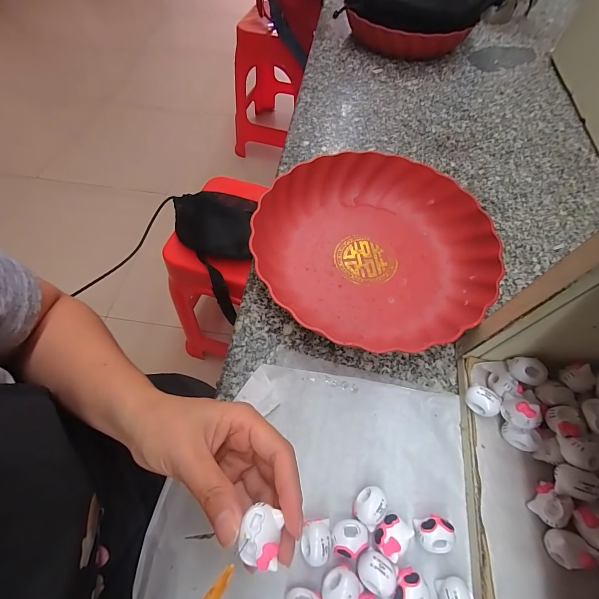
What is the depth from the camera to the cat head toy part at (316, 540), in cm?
22.4
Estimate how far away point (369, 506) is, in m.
0.224
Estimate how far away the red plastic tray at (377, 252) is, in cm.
34.2
